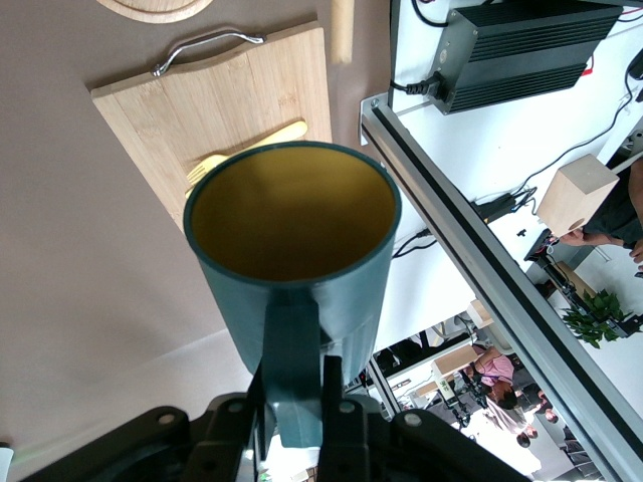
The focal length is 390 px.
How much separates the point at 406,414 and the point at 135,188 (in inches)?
18.29

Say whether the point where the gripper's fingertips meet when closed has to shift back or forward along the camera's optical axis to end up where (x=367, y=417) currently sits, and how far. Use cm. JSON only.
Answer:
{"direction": "back", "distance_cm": 4.4}

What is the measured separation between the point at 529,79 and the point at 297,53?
0.349 meters

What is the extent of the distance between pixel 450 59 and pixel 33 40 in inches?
17.67

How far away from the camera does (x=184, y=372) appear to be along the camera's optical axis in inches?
37.62

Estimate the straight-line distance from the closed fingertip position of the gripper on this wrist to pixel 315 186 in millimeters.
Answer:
94

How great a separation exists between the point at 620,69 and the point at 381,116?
542mm

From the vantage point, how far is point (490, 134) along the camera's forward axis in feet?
2.332

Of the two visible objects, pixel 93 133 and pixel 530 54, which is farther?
pixel 530 54

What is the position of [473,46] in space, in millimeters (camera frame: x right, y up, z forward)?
(178, 237, 461)

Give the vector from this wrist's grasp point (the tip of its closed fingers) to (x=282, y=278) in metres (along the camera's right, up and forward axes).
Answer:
(-0.012, 0.044, 0.048)

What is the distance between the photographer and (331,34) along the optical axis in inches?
16.79

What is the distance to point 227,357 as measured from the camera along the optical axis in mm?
992

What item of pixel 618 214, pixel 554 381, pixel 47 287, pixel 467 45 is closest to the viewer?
pixel 554 381

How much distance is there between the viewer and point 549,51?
20.43 inches

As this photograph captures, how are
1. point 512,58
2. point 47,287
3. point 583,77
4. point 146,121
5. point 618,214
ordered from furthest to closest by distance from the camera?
point 618,214, point 583,77, point 47,287, point 512,58, point 146,121

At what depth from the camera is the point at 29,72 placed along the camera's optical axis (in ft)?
1.120

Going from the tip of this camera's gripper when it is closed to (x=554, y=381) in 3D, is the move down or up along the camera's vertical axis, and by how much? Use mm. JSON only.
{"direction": "down", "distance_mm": 57}

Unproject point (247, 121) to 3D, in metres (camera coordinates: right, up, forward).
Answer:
(-0.089, 0.145, 0.452)

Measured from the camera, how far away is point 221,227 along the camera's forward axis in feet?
0.580

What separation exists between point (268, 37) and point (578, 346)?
41.8cm

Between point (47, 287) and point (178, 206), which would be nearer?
point (178, 206)

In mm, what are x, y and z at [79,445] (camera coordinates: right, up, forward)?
(-657, -537, 1036)

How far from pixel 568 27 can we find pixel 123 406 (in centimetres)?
115.4

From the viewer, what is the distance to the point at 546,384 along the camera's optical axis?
349mm

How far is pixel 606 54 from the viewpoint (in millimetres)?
668

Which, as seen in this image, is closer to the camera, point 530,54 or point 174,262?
point 530,54
